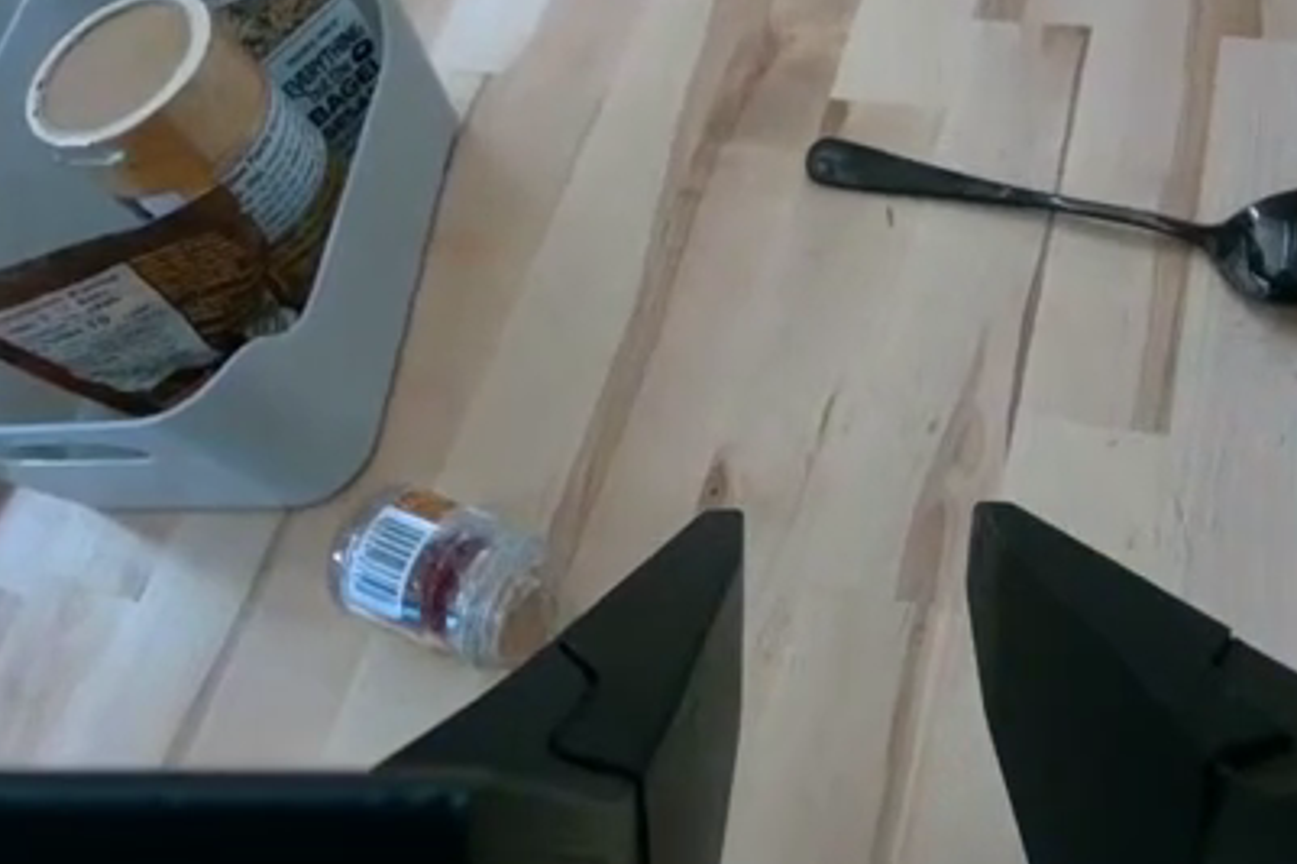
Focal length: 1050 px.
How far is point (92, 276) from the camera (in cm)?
27.9
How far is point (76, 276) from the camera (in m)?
0.276
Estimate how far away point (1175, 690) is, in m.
0.067
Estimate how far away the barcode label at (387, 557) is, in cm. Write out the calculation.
Real span ≈ 2.7 cm
Edges: (370, 609), (403, 514)
Span in the image = sqrt((403 - 370)^2 + (609 - 514)^2) = 101 px
Distance = focal length * real span / span in the image = 1050 * 2.7 / 101 = 28.1 cm
